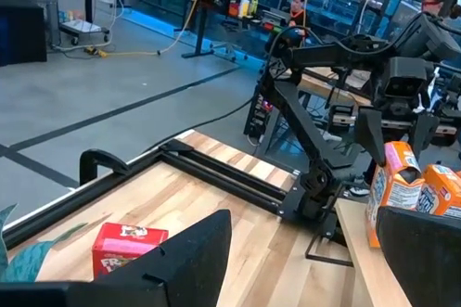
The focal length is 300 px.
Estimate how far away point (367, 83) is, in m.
0.545
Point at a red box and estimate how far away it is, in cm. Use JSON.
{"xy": [125, 241], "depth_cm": 33.3}
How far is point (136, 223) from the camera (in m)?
0.517
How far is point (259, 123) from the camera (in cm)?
255.0
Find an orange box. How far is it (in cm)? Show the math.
Position in the image: (397, 181)
Endpoints: (371, 189), (416, 203)
Apparent size = sqrt((416 - 371)**2 + (203 - 189)**2) = 47 px
Real size ~ 6.3 cm
Distance = focal length * real size / apparent size = 300 * 6.3 / 47 = 40.2 cm
